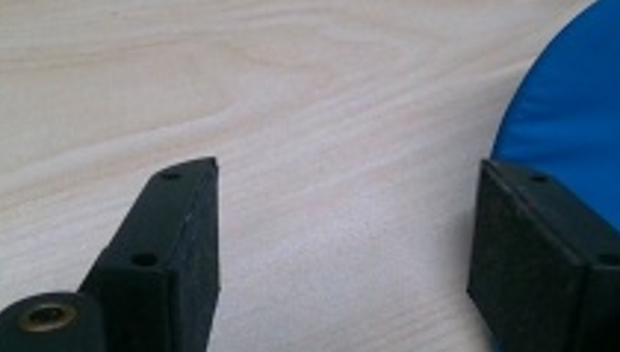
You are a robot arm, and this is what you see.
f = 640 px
The surface at (193, 261) sits 9 cm from the camera.
The surface at (261, 279) sits 14 cm from the camera.
The surface at (57, 235) sits 14 cm from the camera.
The surface at (290, 158) sits 16 cm from the camera.
The surface at (116, 300) sits 8 cm from the camera.
The surface at (346, 214) sits 16 cm from the camera.
From the surface at (290, 158) to the surface at (116, 300) it is 9 cm.
